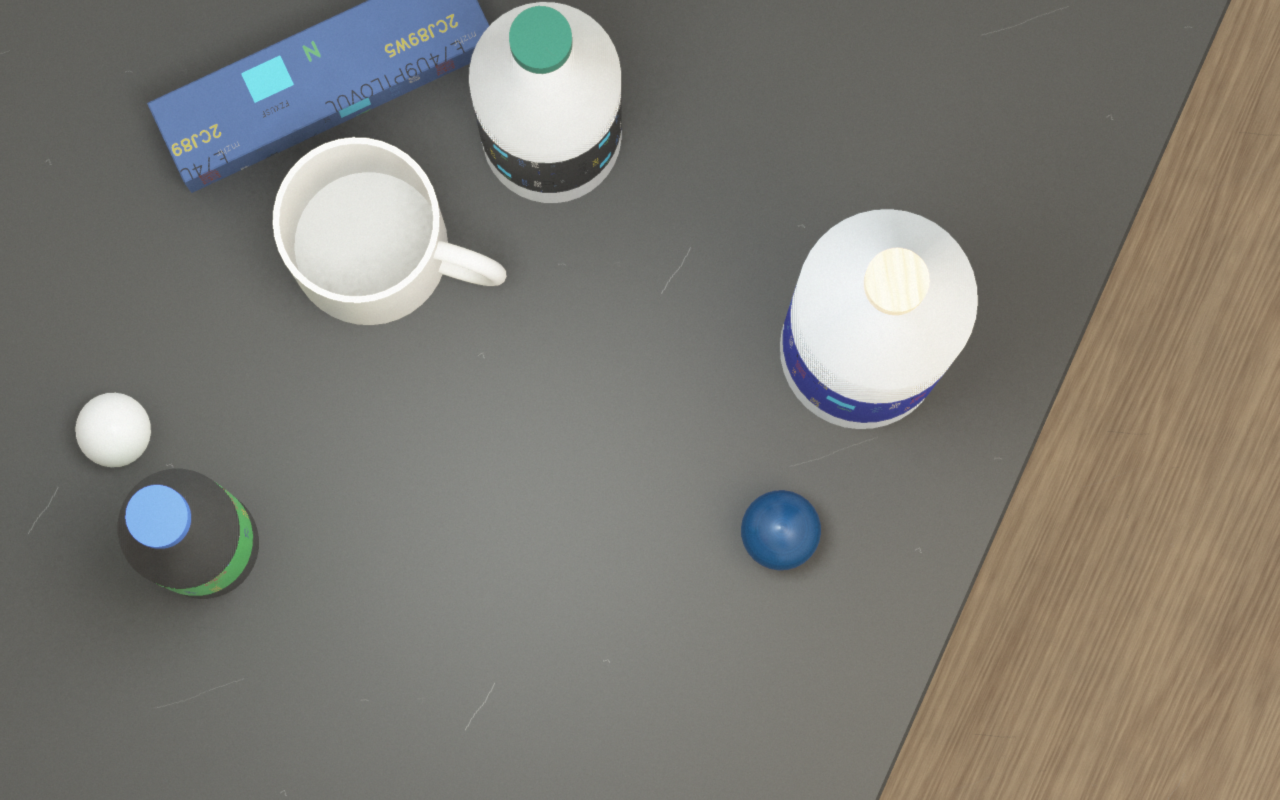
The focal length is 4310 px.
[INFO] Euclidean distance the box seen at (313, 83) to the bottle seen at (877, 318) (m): 0.40
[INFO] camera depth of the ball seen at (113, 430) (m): 2.28
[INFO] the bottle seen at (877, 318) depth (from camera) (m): 2.04
